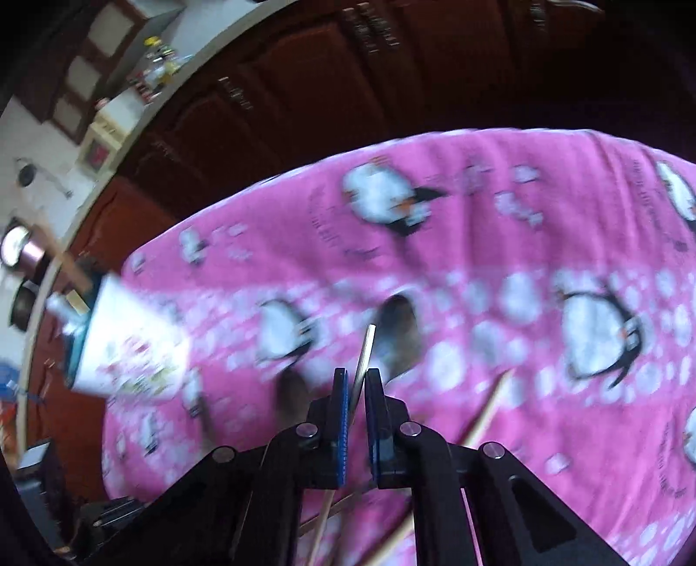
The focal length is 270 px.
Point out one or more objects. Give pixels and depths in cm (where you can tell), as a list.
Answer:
- cup [126, 344]: 16.5 cm
- pale chopstick [364, 353]
- spoon [398, 322]: 14.0 cm

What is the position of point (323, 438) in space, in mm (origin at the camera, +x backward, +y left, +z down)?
(-76, 8, 40)

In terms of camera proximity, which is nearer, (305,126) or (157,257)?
(157,257)

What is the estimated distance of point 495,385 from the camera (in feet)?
0.364

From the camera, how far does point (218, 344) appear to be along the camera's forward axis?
0.682ft

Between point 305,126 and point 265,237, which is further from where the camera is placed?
point 305,126

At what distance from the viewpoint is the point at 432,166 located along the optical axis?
118mm

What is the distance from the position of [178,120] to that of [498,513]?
107.3cm

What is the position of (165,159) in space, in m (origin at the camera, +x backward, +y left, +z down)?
(-0.749, 0.734, -0.593)

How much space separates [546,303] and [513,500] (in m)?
0.095

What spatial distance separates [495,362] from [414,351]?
0.138 ft

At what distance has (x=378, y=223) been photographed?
0.450 ft

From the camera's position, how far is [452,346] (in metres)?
0.127

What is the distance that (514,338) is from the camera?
4.38 inches

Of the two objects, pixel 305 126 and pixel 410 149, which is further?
pixel 305 126

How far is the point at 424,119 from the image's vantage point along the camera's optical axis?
598mm

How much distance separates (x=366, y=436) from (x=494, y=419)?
66 millimetres

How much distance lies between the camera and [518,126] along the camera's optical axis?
52.3cm
